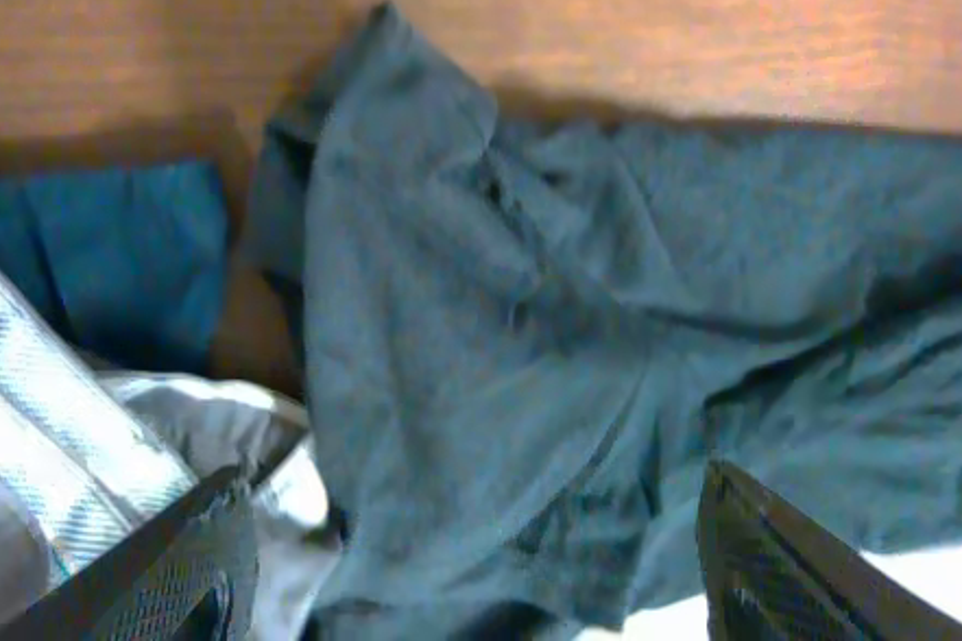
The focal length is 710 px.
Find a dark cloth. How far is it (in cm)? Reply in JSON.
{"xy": [103, 238], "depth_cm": 23.5}
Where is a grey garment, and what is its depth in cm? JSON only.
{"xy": [845, 306], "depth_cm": 33.0}
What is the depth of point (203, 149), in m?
0.255
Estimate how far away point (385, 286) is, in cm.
25.9
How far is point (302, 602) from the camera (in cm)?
23.9
